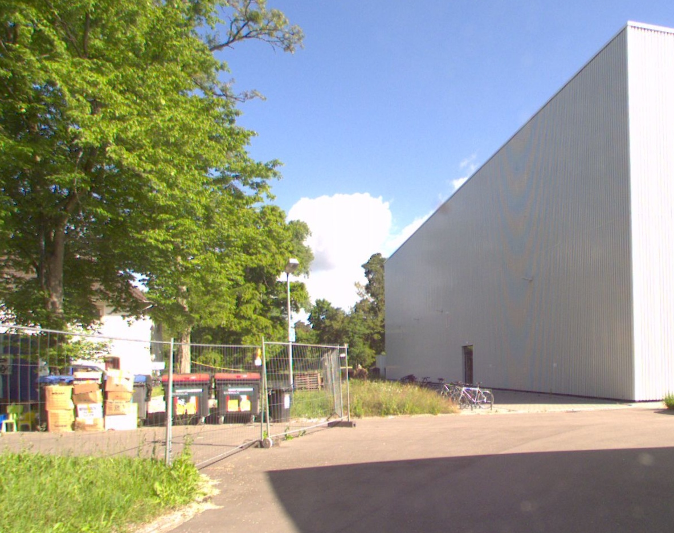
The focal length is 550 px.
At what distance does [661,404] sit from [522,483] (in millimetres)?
15192

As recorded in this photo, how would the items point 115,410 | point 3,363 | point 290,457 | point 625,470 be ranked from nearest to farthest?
point 625,470 < point 290,457 < point 115,410 < point 3,363

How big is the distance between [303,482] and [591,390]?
1873cm

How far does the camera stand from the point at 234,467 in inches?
343

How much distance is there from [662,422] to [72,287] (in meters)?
18.8

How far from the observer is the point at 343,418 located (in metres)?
14.0

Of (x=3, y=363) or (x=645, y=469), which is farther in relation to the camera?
(x=3, y=363)

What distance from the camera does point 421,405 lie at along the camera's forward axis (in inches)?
695

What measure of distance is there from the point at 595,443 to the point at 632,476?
3138 millimetres

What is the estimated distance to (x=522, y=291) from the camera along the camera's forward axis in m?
29.3

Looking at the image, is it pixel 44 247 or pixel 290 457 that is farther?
pixel 44 247

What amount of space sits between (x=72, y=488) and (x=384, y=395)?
12.9m

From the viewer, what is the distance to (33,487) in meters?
6.18

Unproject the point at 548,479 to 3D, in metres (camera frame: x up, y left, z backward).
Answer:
(-2.67, -2.73, -6.47)

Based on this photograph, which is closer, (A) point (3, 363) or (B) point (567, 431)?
(B) point (567, 431)

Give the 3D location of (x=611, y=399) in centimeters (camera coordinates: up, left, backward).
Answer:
(-518, -1119, -2047)

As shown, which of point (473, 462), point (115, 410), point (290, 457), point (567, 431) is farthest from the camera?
point (115, 410)

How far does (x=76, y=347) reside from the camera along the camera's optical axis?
54.5ft

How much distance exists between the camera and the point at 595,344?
21.9 meters

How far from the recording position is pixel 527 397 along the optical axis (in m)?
24.7

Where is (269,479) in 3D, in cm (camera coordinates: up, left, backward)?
(-292, 91, -761)

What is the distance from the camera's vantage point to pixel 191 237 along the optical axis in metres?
13.8

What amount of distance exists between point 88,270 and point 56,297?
4.41 meters
